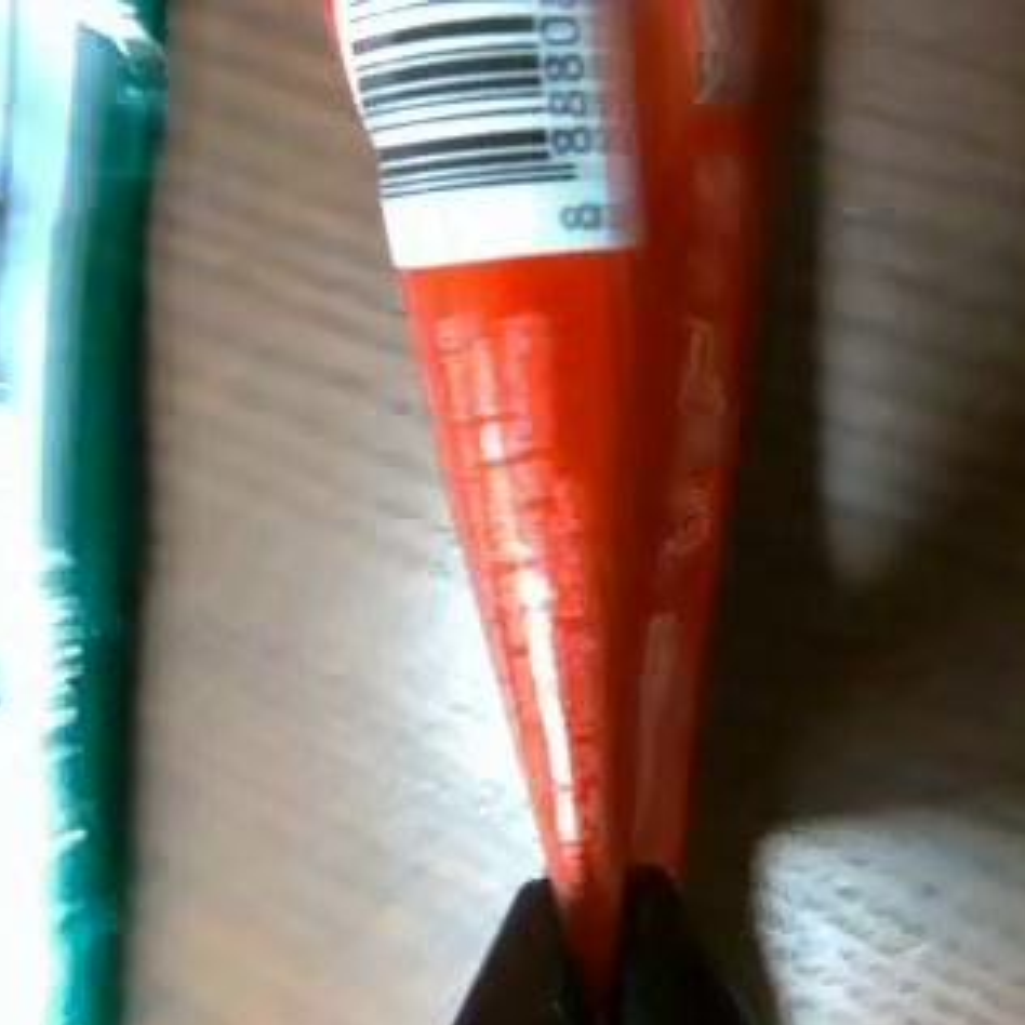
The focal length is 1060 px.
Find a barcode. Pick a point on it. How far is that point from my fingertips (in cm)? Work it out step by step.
Where the fingertips would meet: at (571, 965), depth: about 9.5 cm
Barcode: at (471, 69), depth: about 6.2 cm
Forward = object depth - fingertip depth = 6.2 - 9.5 = -3.3 cm
Right of the fingertips: about -0.6 cm
Down from the fingertips: about -6.5 cm
Total distance = sqrt(forward^2 + right^2 + down^2) = sqrt((-3.3)^2 + (-0.6)^2 + (-6.5)^2) = 7.3 cm
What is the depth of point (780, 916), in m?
0.102
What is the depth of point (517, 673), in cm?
7.4
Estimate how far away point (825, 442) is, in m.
0.083
